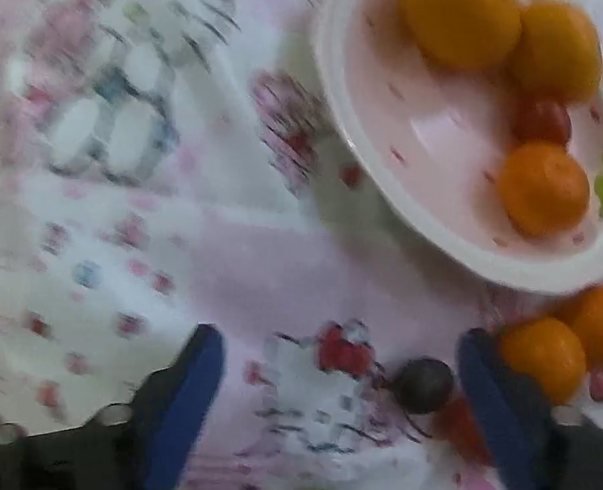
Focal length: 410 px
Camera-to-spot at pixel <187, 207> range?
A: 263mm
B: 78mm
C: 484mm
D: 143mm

D

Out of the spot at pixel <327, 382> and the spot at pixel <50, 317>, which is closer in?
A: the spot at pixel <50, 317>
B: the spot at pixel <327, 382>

A

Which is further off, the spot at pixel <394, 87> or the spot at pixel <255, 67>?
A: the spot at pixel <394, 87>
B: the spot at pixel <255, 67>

A

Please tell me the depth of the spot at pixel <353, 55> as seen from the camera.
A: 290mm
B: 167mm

B

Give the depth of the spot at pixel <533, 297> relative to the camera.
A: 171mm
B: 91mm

A

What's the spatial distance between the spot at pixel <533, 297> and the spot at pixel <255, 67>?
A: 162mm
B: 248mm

A

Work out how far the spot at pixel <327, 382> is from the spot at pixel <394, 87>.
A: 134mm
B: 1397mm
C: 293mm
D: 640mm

A

